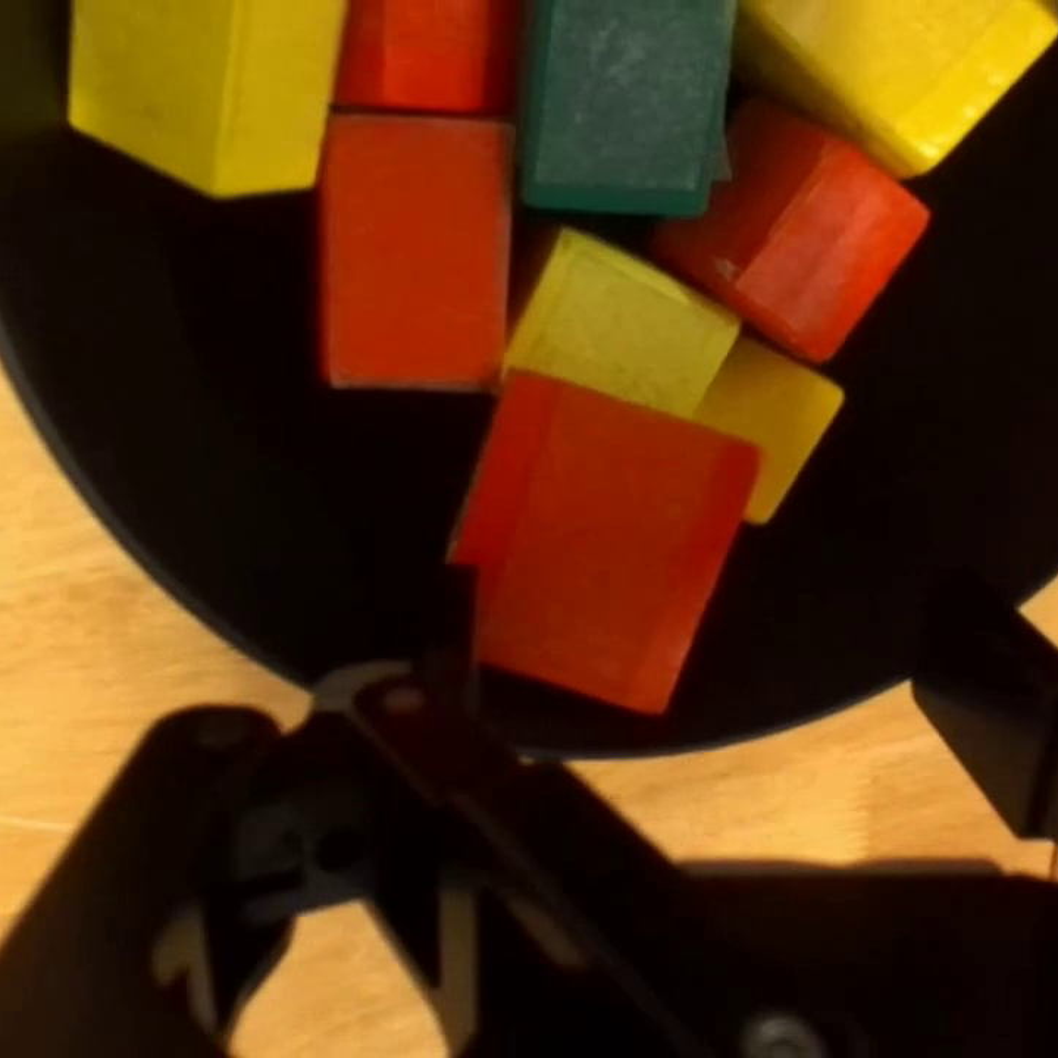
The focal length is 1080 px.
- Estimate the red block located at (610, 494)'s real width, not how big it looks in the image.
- 4.0cm
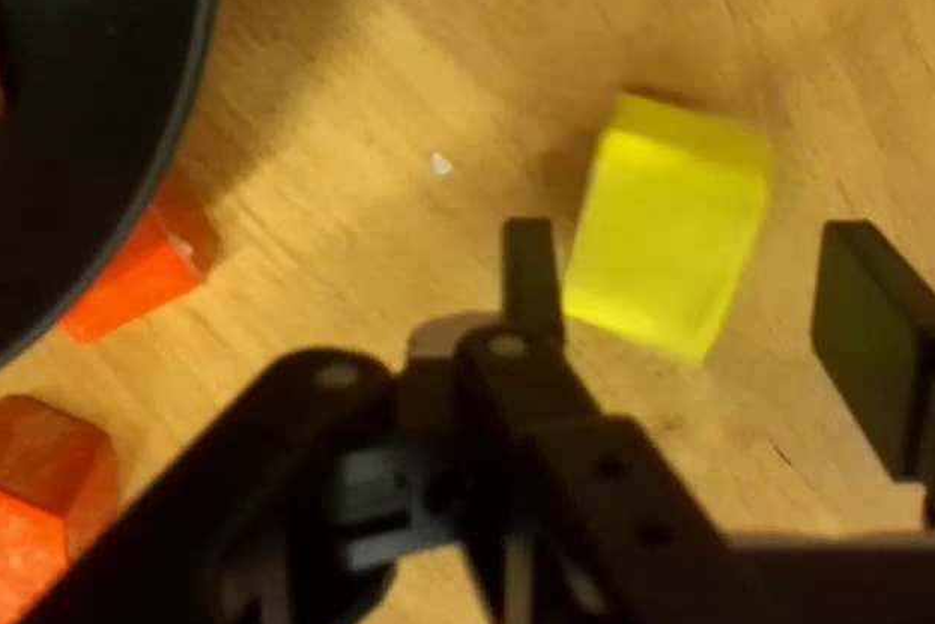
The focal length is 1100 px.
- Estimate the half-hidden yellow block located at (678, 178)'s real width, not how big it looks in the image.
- 2.8cm
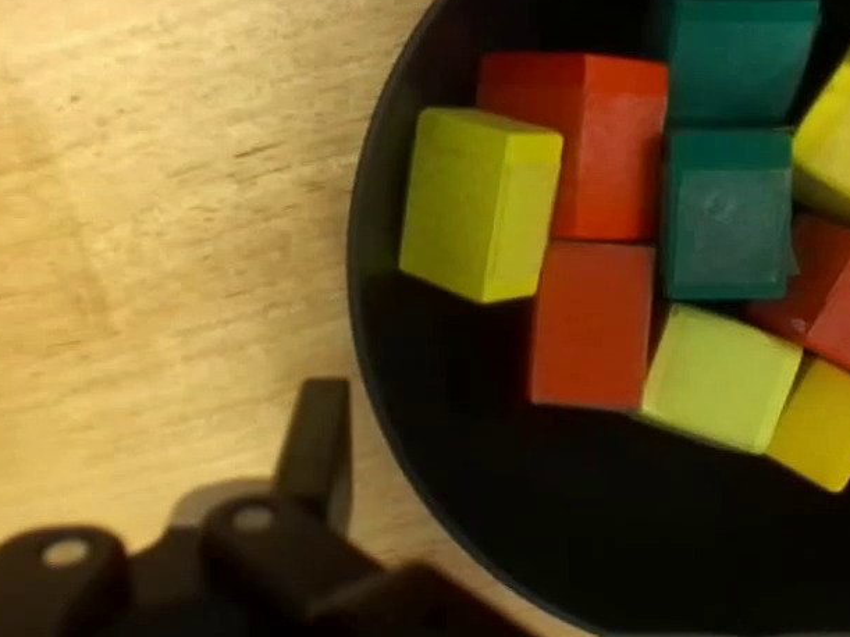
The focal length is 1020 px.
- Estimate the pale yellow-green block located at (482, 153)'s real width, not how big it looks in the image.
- 3.2cm
